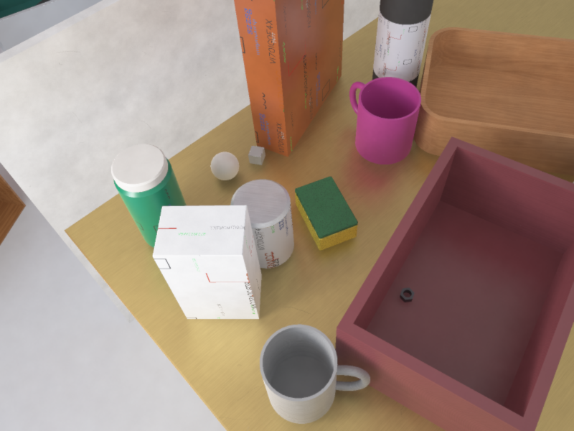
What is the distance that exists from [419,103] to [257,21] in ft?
0.85

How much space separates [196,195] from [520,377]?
49.5 centimetres

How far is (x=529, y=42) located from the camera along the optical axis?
32.88 inches

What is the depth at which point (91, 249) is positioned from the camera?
74.2 cm

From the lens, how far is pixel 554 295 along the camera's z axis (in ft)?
2.01

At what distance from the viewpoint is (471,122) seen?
735 millimetres

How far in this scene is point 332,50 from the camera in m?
0.82

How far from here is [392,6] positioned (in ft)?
2.40

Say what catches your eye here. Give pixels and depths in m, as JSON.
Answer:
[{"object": "nut", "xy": [405, 298], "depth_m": 0.660}, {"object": "sponge", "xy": [326, 212], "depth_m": 0.709}, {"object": "mug", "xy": [304, 373], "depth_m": 0.622}, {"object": "ball", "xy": [224, 166], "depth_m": 0.765}]

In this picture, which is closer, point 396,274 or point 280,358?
point 280,358

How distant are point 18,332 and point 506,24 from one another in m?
1.39

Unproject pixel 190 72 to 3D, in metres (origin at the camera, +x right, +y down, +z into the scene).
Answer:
(-0.188, -0.277, 1.007)

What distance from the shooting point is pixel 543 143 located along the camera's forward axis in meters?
0.73

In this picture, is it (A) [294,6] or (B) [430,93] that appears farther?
(B) [430,93]

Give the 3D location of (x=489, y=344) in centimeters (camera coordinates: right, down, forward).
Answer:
(24.6, 15.7, 63.0)

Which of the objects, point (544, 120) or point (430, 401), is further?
point (544, 120)

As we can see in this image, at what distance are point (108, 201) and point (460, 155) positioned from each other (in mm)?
512

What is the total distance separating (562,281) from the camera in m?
0.60
